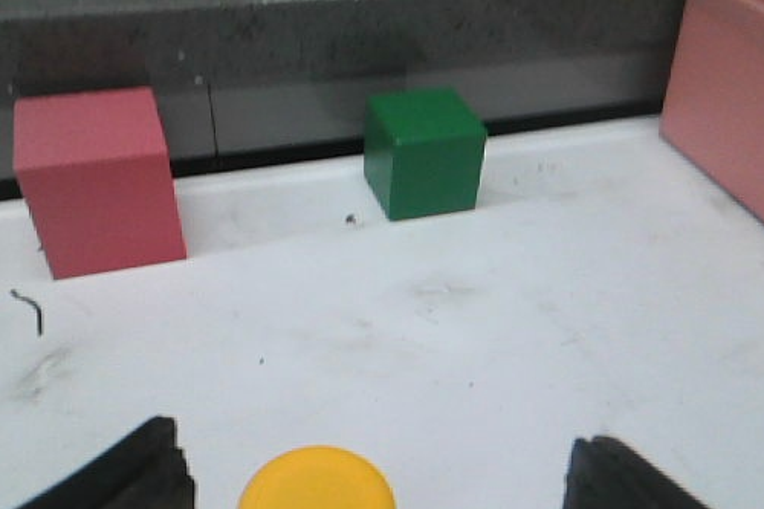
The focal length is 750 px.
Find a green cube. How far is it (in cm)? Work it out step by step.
Position in the image: (425, 138)
Opposite edges: (419, 90), (431, 213)
Size in the image = √((431 − 419)² + (213 − 90)²) = 124 px
Physical size ≈ 6.4 cm
Distance = focal length × physical size / size in the image = 750 × 6.4 / 124 = 38.7 cm
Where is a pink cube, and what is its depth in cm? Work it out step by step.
Position in the image: (89, 150)
Opposite edges: (79, 94), (110, 269)
Size in the image = √((110 − 79)² + (269 − 94)²) = 178 px
Physical size ≈ 7.9 cm
Distance = focal length × physical size / size in the image = 750 × 7.9 / 178 = 33.3 cm
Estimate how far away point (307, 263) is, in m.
0.36
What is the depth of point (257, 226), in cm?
37.4
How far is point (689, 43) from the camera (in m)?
0.41
